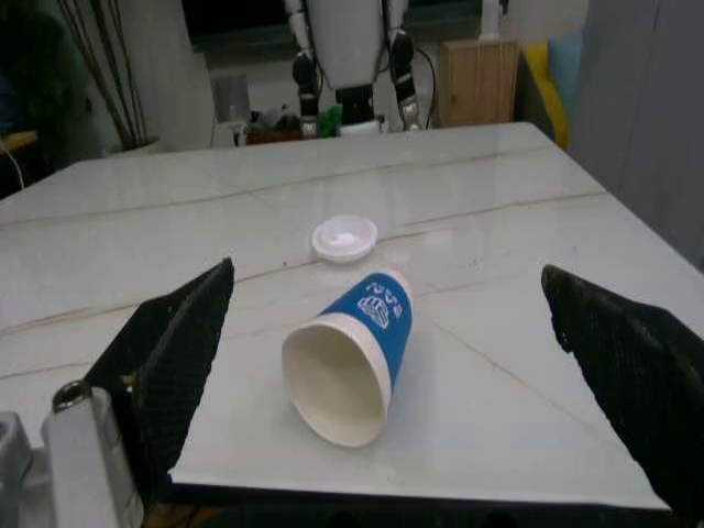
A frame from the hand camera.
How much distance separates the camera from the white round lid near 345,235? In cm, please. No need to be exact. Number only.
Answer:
54
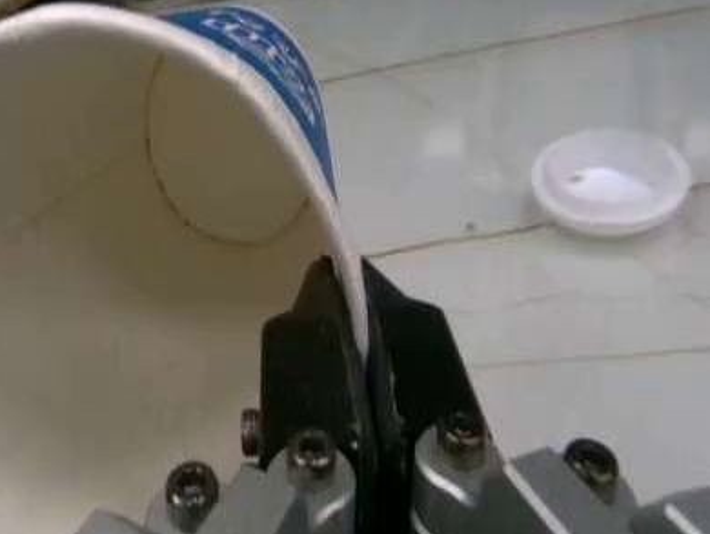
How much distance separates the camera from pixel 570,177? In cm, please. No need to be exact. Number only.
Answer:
45
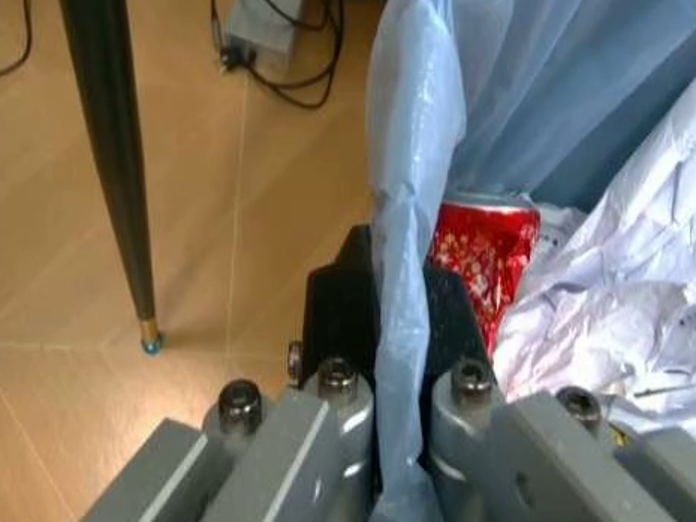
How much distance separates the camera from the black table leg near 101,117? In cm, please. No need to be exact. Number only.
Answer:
41
